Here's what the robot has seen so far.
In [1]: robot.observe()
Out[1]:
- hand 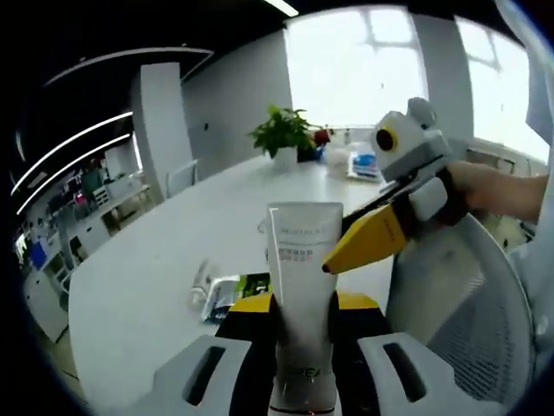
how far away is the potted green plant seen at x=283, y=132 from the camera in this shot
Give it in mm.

941 mm

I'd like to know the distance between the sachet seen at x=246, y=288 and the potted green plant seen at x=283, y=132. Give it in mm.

832 mm

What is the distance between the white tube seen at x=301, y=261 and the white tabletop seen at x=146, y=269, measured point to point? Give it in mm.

535 mm

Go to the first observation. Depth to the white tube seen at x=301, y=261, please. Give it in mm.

90 mm

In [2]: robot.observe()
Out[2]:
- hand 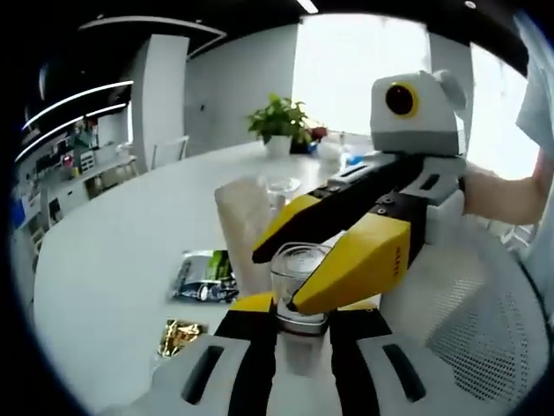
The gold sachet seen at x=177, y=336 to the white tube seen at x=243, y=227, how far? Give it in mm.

193 mm

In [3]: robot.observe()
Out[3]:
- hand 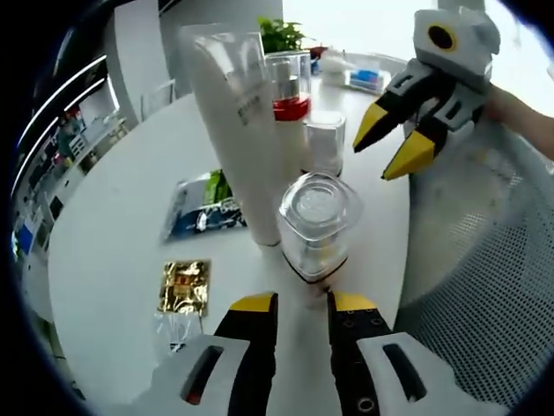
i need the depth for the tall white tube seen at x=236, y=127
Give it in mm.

74 mm

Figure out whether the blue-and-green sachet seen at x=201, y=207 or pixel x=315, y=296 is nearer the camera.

pixel x=315, y=296

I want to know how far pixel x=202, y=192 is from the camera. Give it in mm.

254 mm

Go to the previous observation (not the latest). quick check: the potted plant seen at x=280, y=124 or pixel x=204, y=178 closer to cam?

pixel x=204, y=178

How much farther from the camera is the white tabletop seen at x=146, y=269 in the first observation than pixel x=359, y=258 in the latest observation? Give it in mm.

254 mm

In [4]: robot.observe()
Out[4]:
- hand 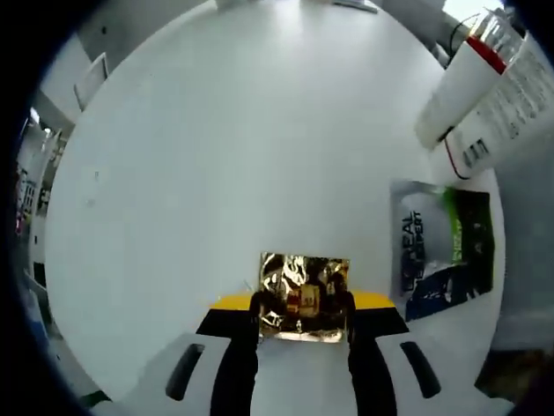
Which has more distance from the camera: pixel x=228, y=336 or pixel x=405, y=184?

pixel x=405, y=184

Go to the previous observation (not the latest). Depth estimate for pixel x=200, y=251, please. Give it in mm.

196 mm

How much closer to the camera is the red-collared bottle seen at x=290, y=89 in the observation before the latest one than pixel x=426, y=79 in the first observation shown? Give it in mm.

1083 mm

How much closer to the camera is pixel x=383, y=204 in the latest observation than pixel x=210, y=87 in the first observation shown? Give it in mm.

2267 mm

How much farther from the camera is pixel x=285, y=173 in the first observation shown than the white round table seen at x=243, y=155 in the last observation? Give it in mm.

816 mm

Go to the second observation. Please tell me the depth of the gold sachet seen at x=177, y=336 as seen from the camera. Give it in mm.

172 mm

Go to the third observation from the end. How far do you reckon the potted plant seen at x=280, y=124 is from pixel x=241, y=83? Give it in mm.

2005 mm

